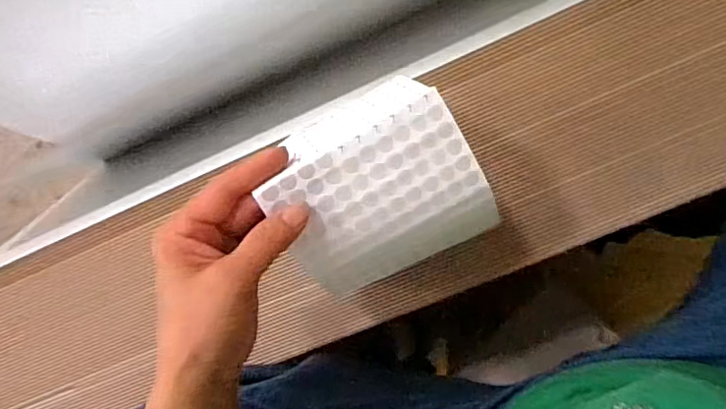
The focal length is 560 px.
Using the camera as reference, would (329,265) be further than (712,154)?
No

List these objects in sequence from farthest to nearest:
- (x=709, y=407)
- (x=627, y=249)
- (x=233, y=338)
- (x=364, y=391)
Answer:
(x=627, y=249) → (x=364, y=391) → (x=233, y=338) → (x=709, y=407)

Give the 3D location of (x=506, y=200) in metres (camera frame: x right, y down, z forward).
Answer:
(0.110, -0.004, 0.424)

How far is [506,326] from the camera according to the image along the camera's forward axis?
2.027 feet

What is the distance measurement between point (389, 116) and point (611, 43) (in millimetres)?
198

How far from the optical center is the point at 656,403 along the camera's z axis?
0.893 feet

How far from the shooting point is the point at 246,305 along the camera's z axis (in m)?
0.314

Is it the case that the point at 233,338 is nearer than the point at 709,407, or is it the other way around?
the point at 709,407

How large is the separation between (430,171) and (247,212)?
11.1cm

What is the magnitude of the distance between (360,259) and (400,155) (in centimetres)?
7.2

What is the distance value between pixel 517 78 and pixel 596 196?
0.353ft

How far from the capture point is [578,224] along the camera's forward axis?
1.370 feet

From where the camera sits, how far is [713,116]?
392 millimetres

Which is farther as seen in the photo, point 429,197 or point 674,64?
point 674,64

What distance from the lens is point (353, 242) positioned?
0.339 meters

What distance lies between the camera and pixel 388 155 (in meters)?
0.327

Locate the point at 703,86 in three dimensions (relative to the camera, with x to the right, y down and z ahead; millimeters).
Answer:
(247, -86, 391)

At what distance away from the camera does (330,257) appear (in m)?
0.342

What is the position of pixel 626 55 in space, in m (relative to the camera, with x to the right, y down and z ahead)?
(0.195, -0.111, 0.401)

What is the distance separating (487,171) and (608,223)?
0.322 feet

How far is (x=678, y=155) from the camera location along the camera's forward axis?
0.404 m

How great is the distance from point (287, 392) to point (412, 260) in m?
0.147

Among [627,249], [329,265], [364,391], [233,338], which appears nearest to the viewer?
[233,338]
